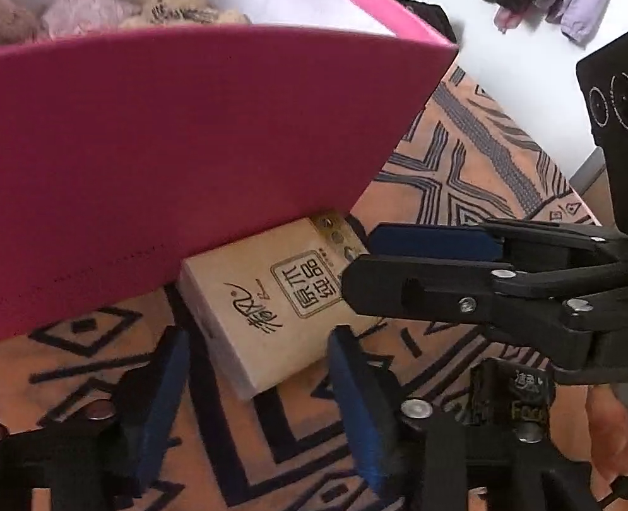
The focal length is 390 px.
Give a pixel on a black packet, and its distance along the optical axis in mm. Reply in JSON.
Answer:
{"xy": [511, 398], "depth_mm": 155}

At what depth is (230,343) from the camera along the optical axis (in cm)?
11.7

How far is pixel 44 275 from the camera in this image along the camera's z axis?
0.298ft

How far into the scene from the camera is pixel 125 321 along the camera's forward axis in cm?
12.8

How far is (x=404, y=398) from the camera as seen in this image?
0.086m

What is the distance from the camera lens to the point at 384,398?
86 mm

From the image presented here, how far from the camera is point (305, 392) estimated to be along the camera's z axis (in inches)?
5.59

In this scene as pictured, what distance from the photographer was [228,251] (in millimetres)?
134

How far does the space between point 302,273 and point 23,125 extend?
0.104 m

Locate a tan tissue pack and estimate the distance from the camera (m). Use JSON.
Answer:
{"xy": [278, 297], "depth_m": 0.132}

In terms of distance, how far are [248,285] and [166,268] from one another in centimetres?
3.1

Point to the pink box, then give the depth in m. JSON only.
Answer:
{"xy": [57, 171], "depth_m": 0.067}

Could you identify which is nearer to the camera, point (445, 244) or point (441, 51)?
point (441, 51)

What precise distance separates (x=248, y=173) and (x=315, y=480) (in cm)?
10.8

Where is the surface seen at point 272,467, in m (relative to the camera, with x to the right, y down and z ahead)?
(-0.012, 0.074, 0.121)

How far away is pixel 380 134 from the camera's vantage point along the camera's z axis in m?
0.139

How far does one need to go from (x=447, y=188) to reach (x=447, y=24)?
1.439 metres

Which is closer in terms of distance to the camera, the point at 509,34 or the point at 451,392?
the point at 451,392

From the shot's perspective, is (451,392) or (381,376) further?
(451,392)

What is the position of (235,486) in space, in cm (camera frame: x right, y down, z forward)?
(-2.4, 7.8, 11.3)
